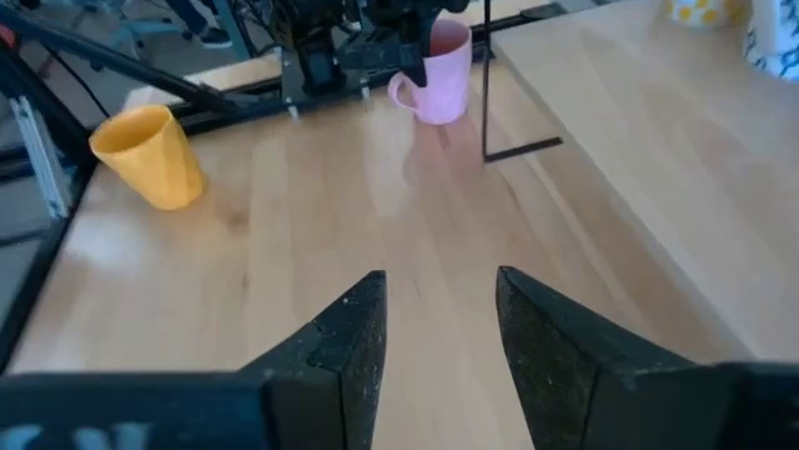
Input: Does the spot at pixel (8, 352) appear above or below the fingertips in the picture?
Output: Below
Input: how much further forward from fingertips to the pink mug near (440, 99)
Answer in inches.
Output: Approx. 16 in
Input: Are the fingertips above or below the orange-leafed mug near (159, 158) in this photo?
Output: Below
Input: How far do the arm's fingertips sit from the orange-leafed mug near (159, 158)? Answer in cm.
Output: Approx. 43 cm
